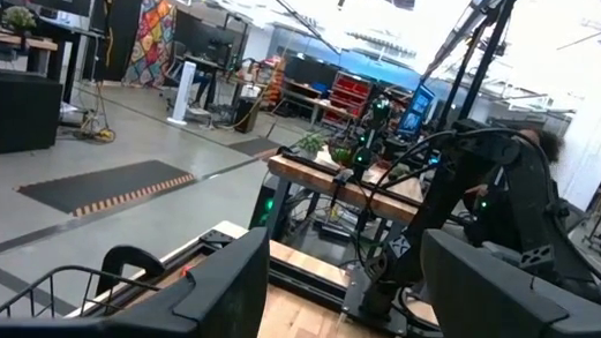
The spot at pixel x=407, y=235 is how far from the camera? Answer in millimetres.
Somewhere near 665 millimetres.
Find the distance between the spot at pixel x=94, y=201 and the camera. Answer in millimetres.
About 2789 millimetres from the camera.
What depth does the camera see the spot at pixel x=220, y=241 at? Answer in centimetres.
It's about 81.1 centimetres away.
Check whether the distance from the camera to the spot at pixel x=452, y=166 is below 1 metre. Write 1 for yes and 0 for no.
1
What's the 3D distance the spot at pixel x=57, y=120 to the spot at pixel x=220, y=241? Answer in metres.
Roughly 3.408 metres.
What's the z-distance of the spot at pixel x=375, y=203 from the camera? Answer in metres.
It's roughly 1.727 metres from the lens.
